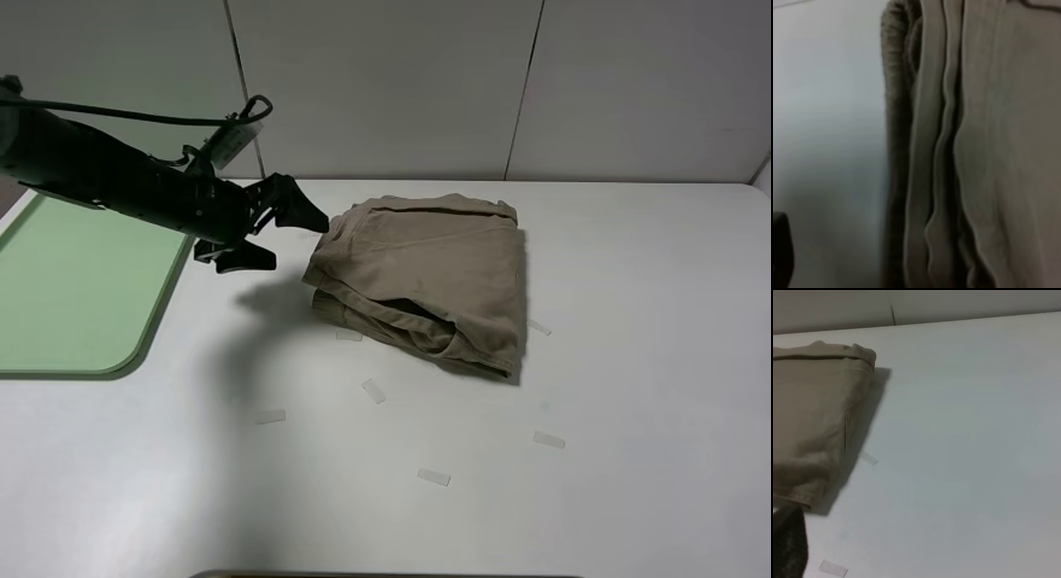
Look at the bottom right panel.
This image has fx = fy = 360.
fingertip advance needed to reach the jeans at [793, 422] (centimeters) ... 33.8
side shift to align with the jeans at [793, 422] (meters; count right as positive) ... -0.178
